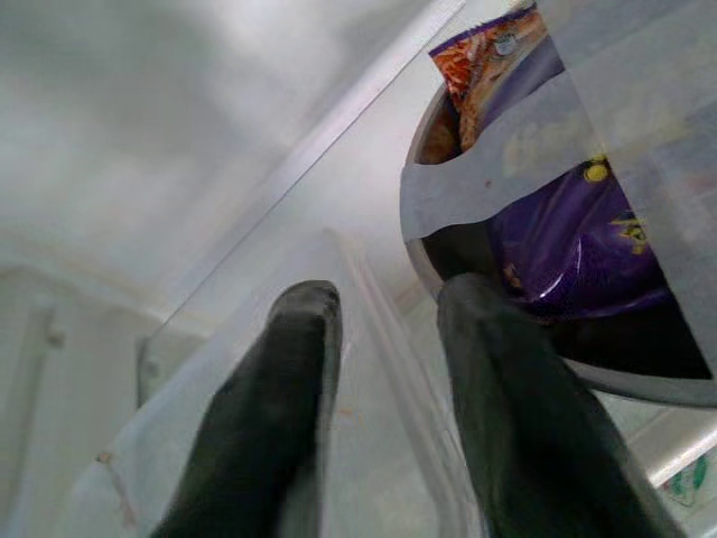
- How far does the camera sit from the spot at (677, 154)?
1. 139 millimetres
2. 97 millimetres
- 2
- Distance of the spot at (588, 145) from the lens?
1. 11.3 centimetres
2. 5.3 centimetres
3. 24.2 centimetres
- 1
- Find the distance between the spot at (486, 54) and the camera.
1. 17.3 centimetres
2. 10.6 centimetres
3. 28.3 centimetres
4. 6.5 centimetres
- 1
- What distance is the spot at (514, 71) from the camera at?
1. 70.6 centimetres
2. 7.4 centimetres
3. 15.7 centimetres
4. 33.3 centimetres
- 3
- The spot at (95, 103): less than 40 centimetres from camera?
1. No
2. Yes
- 2
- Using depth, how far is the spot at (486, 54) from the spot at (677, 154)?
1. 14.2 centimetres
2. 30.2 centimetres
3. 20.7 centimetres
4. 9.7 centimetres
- 4
